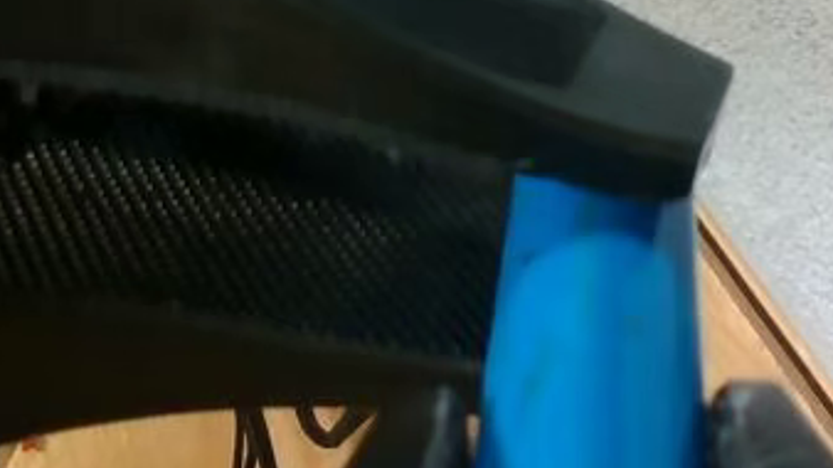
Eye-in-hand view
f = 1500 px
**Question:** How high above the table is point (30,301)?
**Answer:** 0.308m

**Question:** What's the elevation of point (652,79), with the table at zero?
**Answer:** 0.274m

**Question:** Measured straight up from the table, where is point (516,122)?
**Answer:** 0.287m

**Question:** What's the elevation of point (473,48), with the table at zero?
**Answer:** 0.289m

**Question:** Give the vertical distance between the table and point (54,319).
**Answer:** 0.306m

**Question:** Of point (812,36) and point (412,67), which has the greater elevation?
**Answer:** point (412,67)

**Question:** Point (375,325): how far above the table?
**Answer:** 0.282m

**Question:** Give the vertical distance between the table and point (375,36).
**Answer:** 0.298m

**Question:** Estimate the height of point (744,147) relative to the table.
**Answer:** 0.000m

